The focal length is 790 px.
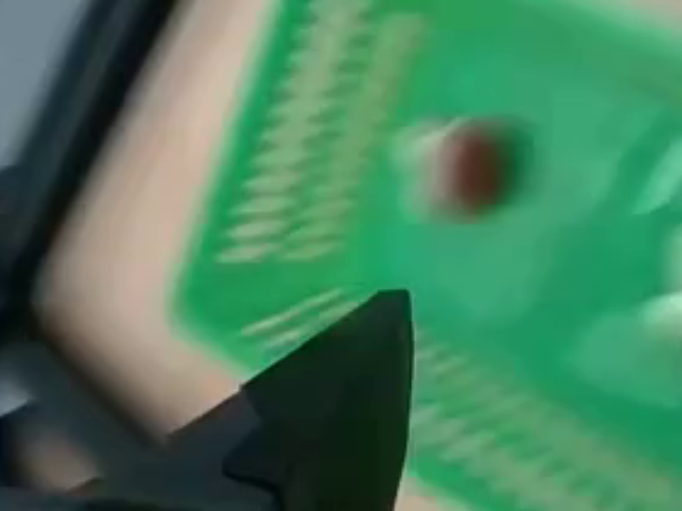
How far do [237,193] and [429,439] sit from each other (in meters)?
0.079

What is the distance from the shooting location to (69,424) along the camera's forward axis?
0.291 m

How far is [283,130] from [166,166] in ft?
0.283

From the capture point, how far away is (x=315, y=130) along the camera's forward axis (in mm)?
217

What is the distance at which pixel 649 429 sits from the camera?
20.7 cm

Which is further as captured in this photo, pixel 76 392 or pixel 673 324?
pixel 76 392

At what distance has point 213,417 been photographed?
0.240 feet

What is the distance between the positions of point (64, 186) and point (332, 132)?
0.118m

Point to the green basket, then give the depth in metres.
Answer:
[425,244], 0.236 metres

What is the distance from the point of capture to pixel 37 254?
30.5 centimetres

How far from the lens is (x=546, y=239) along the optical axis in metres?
0.217

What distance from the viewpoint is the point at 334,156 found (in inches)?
8.94

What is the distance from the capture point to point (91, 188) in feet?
0.987

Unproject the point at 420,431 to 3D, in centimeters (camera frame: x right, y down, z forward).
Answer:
(2.0, 4.3, 19.5)

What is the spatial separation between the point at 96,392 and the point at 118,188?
7.2 cm

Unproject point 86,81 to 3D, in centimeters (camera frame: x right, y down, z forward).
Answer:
(-8.3, -5.8, 27.7)

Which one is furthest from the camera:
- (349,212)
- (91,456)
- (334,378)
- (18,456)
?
(18,456)

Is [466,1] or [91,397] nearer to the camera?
[466,1]
